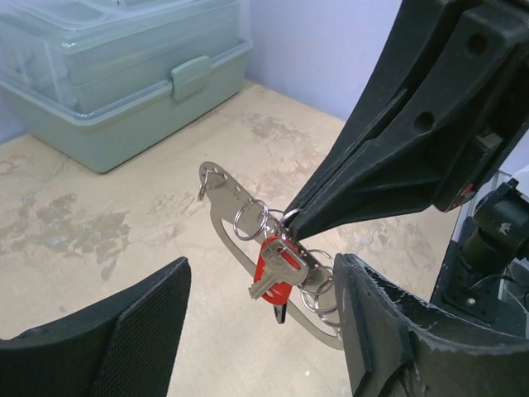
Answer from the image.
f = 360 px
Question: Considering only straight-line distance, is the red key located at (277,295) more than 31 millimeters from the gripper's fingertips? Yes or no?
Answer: yes

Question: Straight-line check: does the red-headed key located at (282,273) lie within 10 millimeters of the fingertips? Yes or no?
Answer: no

